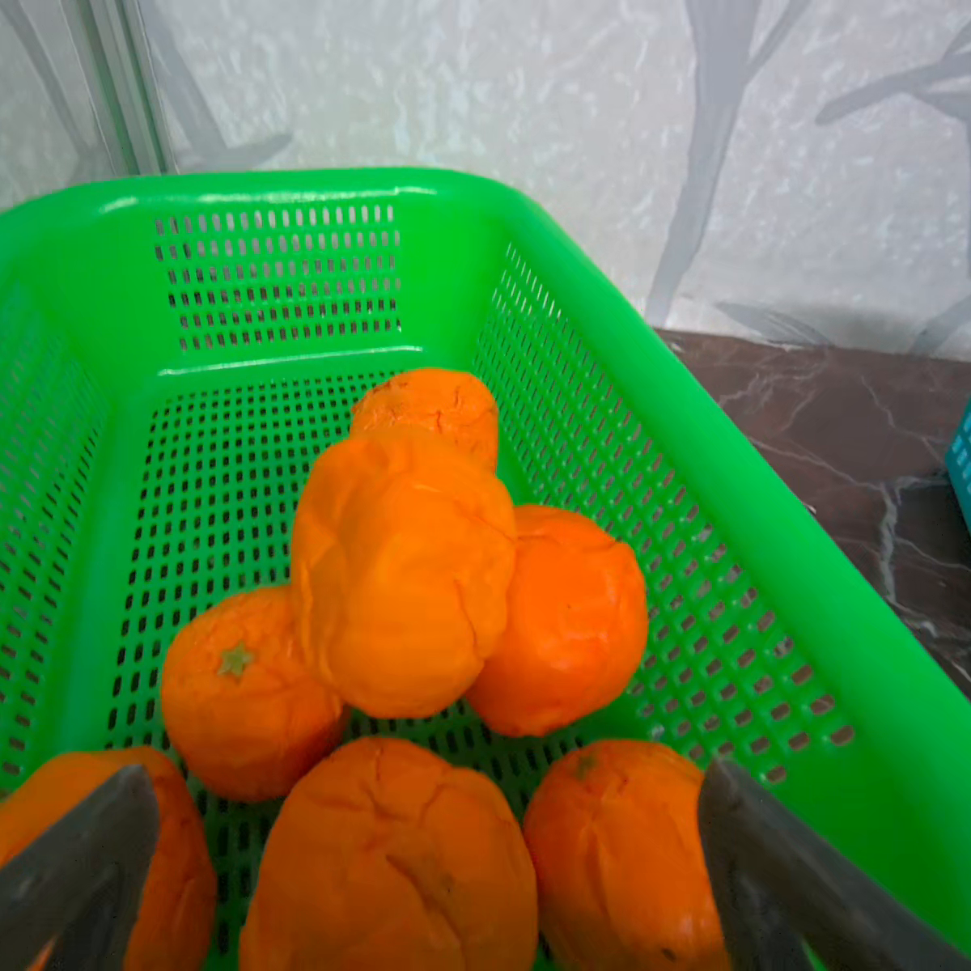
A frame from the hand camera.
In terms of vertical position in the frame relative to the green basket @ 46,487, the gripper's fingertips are further down.
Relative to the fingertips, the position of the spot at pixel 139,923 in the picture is lower.
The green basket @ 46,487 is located 0.206 m from the end effector's fingertips.
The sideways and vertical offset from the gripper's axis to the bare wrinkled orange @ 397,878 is 0.005 m to the left and 0.033 m down.
